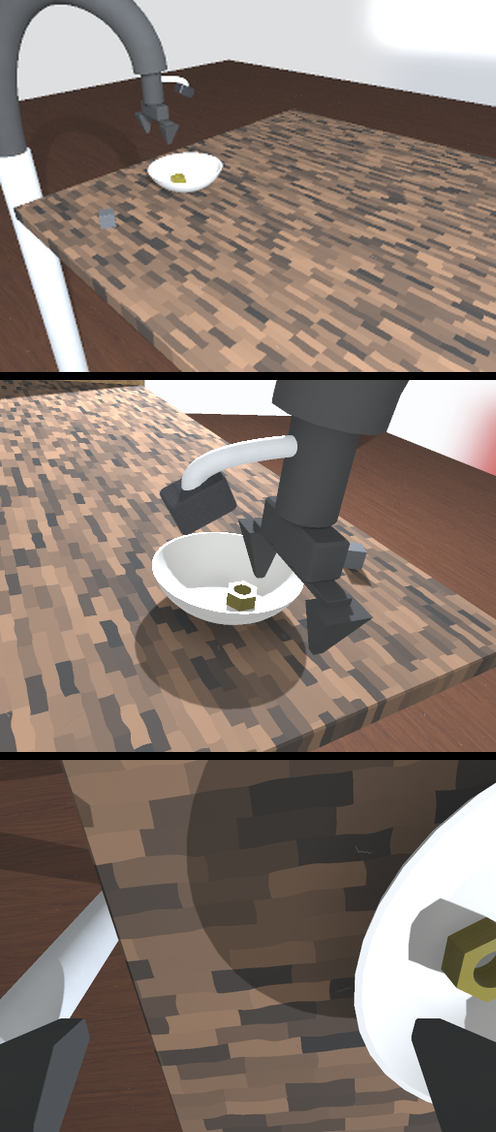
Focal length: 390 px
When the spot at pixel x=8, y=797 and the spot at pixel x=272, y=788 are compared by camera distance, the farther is the spot at pixel x=8, y=797.
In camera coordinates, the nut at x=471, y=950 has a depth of 0.17 metres.
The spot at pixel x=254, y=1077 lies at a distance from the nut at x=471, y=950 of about 0.14 metres.
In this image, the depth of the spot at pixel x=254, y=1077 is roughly 0.24 metres.
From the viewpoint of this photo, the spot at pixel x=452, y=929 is 0.18 metres away.
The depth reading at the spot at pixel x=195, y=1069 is 0.23 metres.
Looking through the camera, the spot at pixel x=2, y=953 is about 1.20 metres away.
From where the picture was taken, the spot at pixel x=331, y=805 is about 0.16 metres away.
